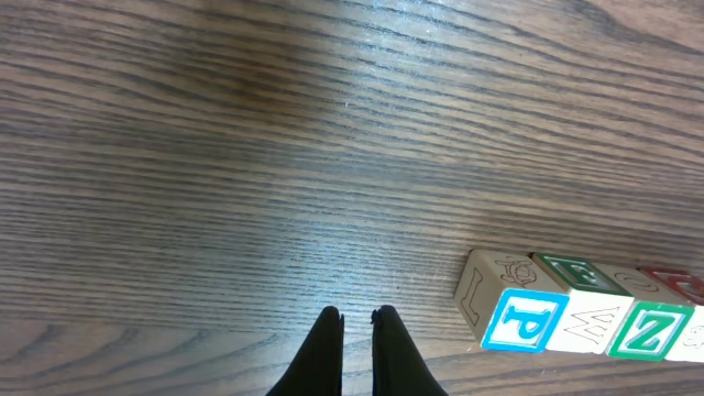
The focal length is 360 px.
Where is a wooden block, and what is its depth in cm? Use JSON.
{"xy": [509, 298], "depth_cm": 13.6}
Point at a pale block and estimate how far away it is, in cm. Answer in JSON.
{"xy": [661, 311], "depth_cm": 14.7}
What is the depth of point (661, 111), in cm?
14.6
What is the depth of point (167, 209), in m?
0.139
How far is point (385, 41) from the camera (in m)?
0.125
